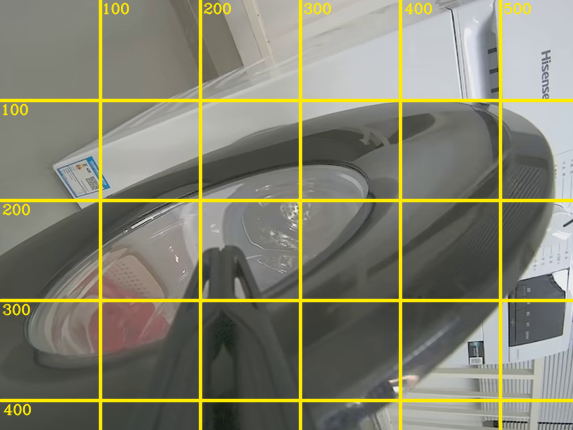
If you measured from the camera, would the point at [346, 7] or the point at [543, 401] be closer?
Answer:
the point at [346, 7]
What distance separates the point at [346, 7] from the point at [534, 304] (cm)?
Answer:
92.5 cm
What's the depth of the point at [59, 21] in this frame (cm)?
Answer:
63.1 cm
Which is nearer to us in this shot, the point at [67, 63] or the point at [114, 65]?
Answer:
the point at [67, 63]
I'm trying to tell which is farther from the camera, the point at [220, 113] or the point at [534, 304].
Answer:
the point at [534, 304]
